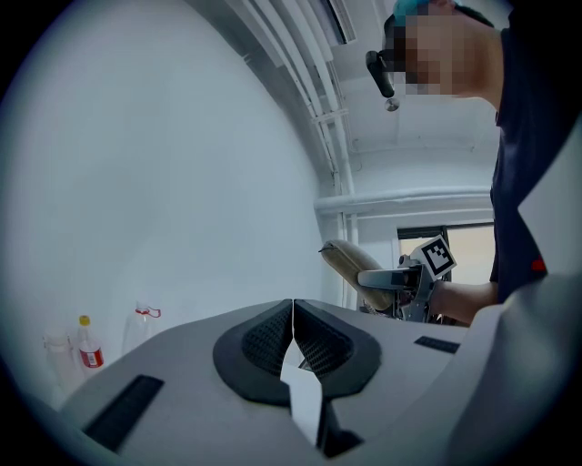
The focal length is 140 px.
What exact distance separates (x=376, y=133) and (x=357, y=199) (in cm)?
148.9

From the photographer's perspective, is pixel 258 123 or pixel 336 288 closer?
pixel 258 123

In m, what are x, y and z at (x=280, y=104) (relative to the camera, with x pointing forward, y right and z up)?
(1.161, -0.135, 1.381)

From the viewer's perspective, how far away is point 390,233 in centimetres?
181.5

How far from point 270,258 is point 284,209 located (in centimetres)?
43.0

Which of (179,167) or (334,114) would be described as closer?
(179,167)

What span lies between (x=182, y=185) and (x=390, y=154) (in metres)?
2.840

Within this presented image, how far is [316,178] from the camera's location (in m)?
2.113

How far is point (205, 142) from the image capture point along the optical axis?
49.4cm

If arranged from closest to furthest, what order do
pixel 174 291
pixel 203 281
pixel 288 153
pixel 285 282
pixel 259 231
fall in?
pixel 174 291
pixel 203 281
pixel 259 231
pixel 285 282
pixel 288 153

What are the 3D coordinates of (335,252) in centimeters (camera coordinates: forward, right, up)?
(23.8, 7.5, -3.7)

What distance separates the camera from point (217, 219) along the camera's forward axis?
56.3 centimetres

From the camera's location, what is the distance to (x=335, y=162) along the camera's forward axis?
1.971 meters

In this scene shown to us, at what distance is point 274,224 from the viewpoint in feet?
3.198

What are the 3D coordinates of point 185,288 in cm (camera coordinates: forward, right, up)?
(40.3, -39.3, -20.6)

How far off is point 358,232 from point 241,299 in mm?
1894

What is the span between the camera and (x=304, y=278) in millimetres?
1401

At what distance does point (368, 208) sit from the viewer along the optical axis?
5.794 feet

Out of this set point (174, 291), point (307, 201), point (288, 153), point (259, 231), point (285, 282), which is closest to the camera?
point (174, 291)

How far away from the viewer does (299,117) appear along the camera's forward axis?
1647 millimetres

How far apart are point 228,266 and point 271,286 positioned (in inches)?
15.36

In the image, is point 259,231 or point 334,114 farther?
point 334,114

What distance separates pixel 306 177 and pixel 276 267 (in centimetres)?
123.5
